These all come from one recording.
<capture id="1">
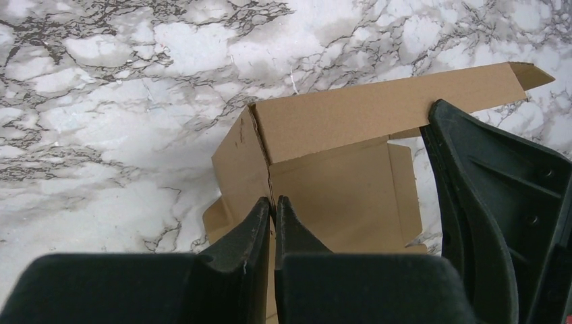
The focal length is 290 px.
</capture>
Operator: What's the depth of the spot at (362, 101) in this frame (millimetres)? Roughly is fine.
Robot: That's 155 millimetres.
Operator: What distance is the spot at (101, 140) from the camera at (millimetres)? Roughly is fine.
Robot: Roughly 212 millimetres from the viewpoint.
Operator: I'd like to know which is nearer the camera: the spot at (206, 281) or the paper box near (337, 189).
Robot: That would be the spot at (206, 281).
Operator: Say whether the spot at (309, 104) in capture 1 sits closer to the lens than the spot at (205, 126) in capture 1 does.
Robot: Yes.
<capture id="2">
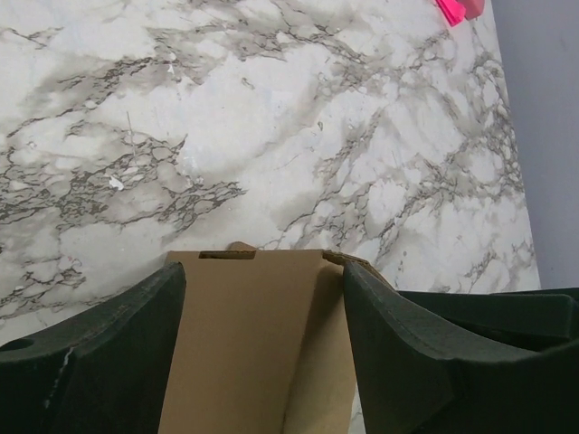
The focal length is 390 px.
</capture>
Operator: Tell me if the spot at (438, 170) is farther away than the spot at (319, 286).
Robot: Yes.
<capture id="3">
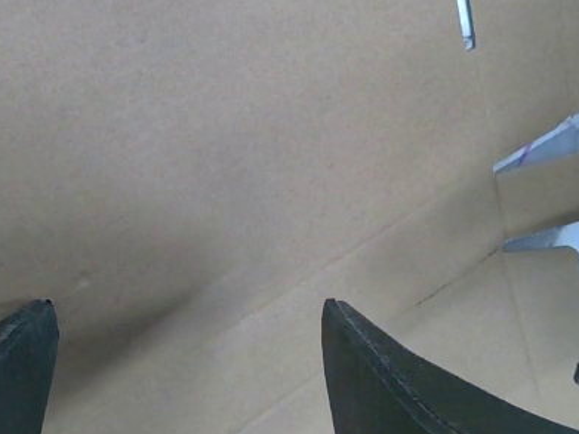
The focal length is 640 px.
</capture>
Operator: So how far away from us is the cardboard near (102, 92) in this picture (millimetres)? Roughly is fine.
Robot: 143 millimetres or so.
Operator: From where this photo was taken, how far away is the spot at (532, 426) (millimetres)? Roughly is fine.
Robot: It's roughly 80 millimetres from the lens.
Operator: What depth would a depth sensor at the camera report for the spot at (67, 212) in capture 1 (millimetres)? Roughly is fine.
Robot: Somewhere near 206 millimetres.
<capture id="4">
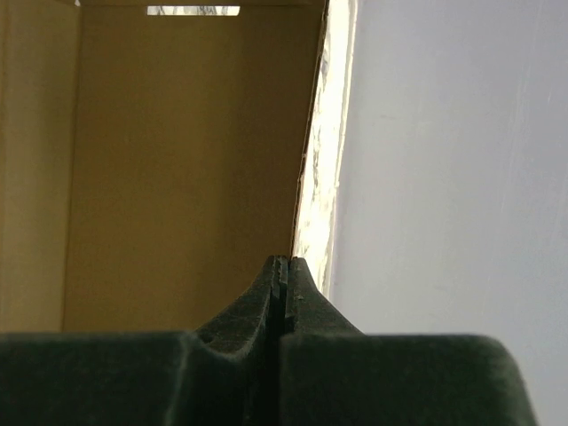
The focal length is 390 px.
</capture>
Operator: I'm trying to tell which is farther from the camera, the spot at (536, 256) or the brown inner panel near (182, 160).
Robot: the spot at (536, 256)
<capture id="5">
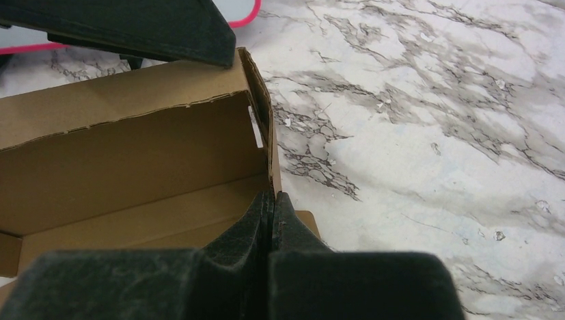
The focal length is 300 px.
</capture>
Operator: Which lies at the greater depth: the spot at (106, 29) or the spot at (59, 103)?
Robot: Probably the spot at (59, 103).
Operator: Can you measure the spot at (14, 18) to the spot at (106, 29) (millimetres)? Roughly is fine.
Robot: approx 21 millimetres
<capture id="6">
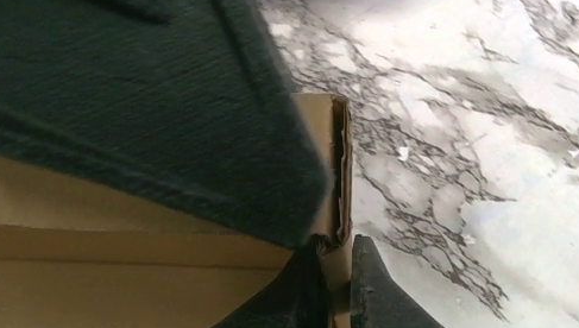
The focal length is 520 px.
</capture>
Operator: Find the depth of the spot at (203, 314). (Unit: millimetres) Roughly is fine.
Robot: 150 millimetres.
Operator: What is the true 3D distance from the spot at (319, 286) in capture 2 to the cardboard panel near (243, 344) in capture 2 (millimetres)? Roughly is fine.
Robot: 39 millimetres
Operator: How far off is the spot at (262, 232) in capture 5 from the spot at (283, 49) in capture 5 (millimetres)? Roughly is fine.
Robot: They're about 258 millimetres apart.
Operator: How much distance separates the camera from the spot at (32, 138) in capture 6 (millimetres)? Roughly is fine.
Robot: Maybe 68 millimetres.
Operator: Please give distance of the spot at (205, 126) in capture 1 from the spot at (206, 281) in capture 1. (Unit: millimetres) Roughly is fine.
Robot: They're about 217 millimetres apart.
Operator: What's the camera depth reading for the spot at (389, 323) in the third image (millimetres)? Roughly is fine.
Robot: I'd estimate 213 millimetres.
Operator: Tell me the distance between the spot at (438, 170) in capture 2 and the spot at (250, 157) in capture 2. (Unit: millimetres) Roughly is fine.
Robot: That's roughly 279 millimetres.
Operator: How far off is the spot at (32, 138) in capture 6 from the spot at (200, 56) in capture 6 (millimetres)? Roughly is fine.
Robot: They're about 23 millimetres apart.
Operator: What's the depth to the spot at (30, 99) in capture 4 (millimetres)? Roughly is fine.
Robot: 187 millimetres from the camera.
